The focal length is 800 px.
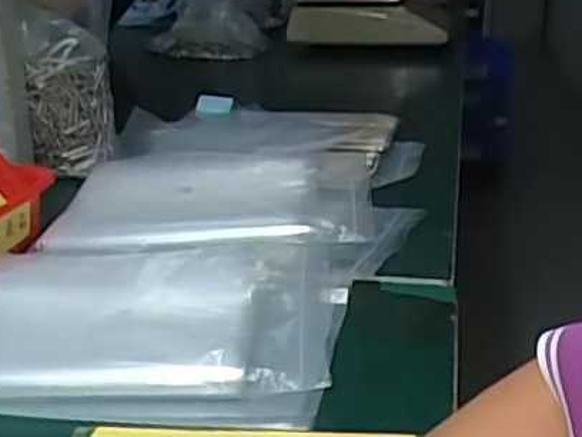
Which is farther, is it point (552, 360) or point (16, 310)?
point (16, 310)

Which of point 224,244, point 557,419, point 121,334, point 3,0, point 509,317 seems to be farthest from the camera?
point 509,317

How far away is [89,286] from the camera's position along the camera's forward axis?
0.56m

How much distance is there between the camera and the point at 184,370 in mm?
475

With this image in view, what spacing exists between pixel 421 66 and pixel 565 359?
49.51 inches

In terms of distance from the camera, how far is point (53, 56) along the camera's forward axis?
805mm

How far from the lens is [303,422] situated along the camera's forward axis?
44.6 cm

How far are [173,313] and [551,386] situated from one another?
267 millimetres

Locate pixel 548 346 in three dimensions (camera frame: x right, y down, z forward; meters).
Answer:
(0.112, 0.055, 0.341)

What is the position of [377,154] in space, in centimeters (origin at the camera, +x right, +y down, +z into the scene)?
(9.5, -7.0, 86.9)

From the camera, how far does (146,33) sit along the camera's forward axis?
1615mm

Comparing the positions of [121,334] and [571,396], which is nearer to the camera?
[571,396]

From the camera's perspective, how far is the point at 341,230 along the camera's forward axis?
2.044ft

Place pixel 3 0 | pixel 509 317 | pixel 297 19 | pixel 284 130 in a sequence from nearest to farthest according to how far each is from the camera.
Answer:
pixel 3 0, pixel 284 130, pixel 297 19, pixel 509 317

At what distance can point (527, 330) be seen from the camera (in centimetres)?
226.1

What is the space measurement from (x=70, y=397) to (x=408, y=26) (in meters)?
1.19

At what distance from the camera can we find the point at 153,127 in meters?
0.88

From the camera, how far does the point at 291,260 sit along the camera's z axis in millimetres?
600

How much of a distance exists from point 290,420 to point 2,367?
0.17 m

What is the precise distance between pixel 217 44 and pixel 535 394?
4.158 ft

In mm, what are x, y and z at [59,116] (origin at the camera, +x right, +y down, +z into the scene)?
(-234, -103, 818)

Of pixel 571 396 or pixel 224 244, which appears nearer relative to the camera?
pixel 571 396

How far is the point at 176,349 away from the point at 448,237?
0.31 metres
